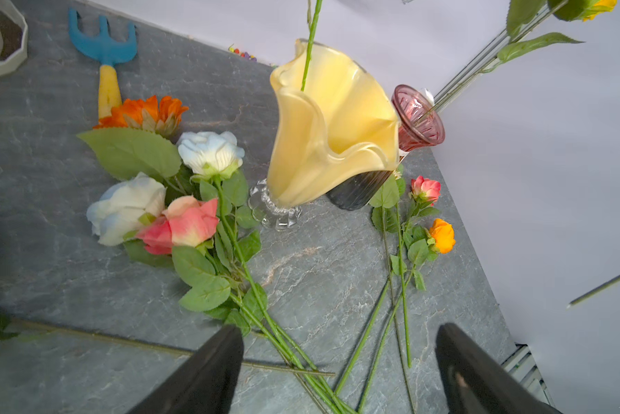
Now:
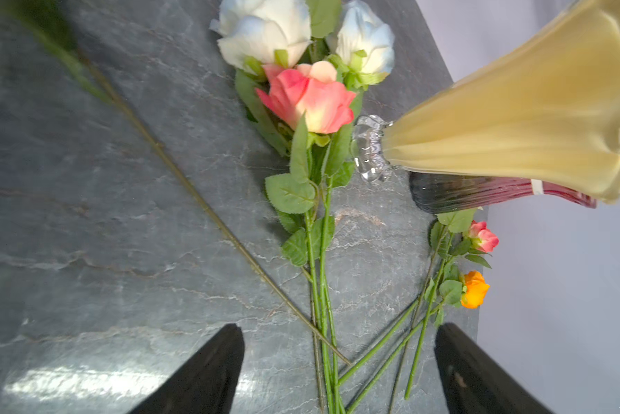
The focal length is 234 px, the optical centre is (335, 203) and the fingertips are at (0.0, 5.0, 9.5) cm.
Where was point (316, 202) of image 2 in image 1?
[236, 283]
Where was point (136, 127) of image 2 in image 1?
[74, 334]
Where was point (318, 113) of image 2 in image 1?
[192, 233]
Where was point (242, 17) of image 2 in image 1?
[104, 217]
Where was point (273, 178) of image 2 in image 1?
[186, 295]
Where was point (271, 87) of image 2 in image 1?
[148, 243]
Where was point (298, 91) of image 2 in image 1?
[166, 233]
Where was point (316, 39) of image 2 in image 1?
[175, 174]
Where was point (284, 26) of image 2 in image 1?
[133, 203]
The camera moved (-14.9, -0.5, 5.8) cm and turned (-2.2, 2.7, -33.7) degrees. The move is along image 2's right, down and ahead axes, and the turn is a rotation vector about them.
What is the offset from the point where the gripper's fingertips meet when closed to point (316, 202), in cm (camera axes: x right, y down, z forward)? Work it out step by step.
Same point in image 1: (236, 283)
Lens distortion: small
With the camera's turn undone = (236, 283) rotated by (2.2, -2.7, 33.7) degrees = (198, 203)
Shift in x = 198 - 316 = -118 px
Pixels from centre = 198 - 335 = -137 px
Depth = (focal length * move right - pixels from centre * move ahead) / shift = (234 * (-14.9) - (-137) * 5.8) / (-118) = (-3486.6 - (-794.6)) / (-118) = -2692 / (-118) = 22.8 cm
Right of the camera = (x - centre x) * depth / focal length = (316 - 335) * 22.8 / 234 = -1.9 cm
Down from the camera = (y - centre y) * depth / focal length = (202 - 203) * 22.8 / 234 = -0.1 cm
From the fingertips = (right, down, depth) - fingertips = (-1.9, -0.1, 22.8) - (0.0, 5.0, 9.5) = (-1.9, -5.1, 13.3) cm
Is that point where the fingertips would close? no
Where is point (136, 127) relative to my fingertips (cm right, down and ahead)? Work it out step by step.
Same point in image 1: (74, 334)
Lens distortion: small
With the camera's turn undone = (74, 334) rotated by (2.2, -2.7, 33.7) degrees = (22, 153)
Shift in x = 22 - 136 = -114 px
Pixels from centre = 22 - 335 = -313 px
Depth = (focal length * move right - pixels from centre * move ahead) / shift = (234 * (-14.9) - (-313) * 5.8) / (-114) = (-3486.6 - (-1815.4)) / (-114) = -1671.2 / (-114) = 14.7 cm
Right of the camera: about -12.5 cm
Down from the camera: about -4.4 cm
From the fingertips = (right, down, depth) - fingertips = (-12.5, -4.4, 14.7) - (0.0, 5.0, 9.5) = (-12.5, -9.4, 5.2) cm
Is that point where the fingertips would close? no
